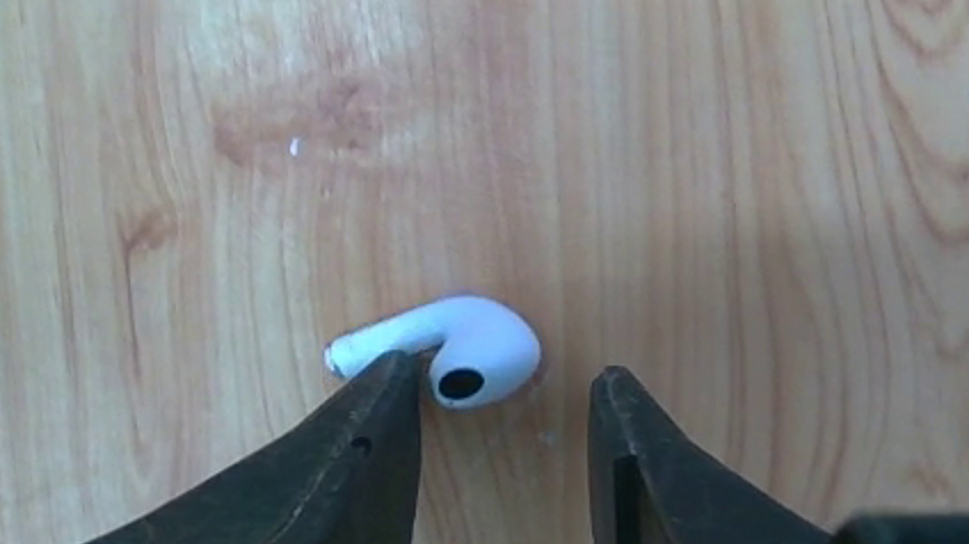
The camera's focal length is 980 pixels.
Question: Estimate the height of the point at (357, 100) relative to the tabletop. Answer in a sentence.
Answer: The point at (357, 100) is 0.0cm above the tabletop.

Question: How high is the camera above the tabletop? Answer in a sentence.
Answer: The lens's height over the tabletop is 15.2cm.

